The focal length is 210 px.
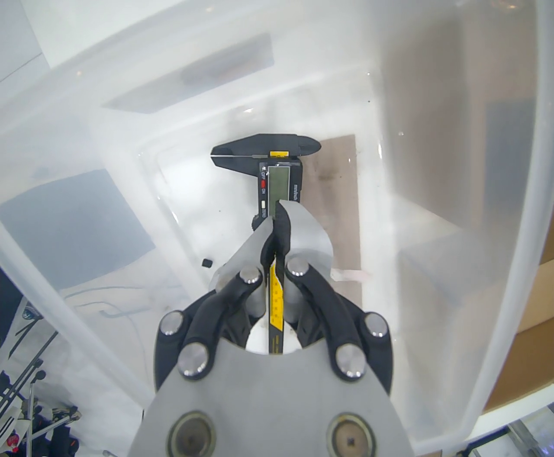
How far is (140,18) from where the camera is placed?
0.11m

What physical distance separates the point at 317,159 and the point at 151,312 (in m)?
0.22

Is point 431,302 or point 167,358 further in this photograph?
point 431,302

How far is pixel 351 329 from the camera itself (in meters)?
0.06

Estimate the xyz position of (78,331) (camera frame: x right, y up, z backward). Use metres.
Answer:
(-0.086, -0.048, -0.083)

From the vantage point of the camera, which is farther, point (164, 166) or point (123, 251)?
point (123, 251)

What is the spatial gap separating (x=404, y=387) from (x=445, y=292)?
22.3 centimetres

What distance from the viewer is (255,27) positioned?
116mm

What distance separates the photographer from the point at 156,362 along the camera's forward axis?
6.0 cm

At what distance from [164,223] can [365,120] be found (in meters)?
0.17

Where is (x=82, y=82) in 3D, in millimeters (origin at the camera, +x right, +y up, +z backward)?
(-126, 90, -122)

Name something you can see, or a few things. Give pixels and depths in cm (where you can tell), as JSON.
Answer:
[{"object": "clear bin", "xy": [498, 303]}, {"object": "caliper", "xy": [279, 172], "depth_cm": 11.9}]

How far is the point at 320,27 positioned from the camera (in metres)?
0.12

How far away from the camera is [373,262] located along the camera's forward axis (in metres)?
0.19

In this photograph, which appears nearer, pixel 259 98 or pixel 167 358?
pixel 167 358

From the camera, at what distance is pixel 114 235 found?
168 mm

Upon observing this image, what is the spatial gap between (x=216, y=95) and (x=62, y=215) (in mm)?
161

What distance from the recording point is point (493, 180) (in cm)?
7.8
